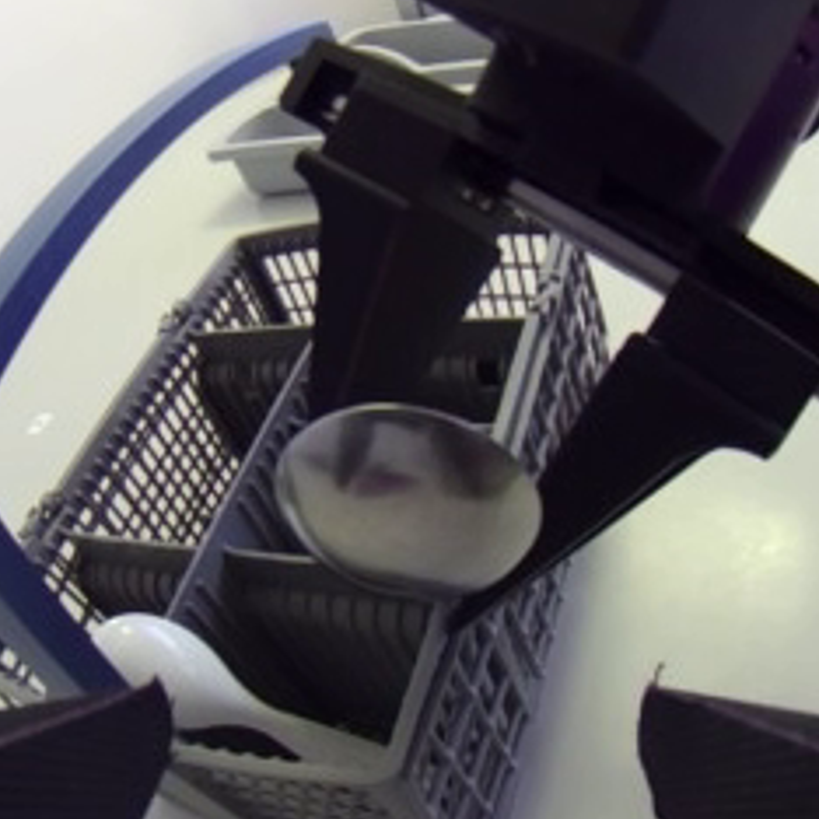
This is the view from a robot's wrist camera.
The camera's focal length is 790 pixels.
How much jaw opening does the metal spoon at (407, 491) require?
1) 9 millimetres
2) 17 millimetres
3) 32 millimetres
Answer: 3
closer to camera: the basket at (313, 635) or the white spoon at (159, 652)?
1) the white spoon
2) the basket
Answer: 1
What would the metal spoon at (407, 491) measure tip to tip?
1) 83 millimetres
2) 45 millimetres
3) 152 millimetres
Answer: 2
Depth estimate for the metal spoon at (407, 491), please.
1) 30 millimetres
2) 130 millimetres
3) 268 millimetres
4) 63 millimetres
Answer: 2
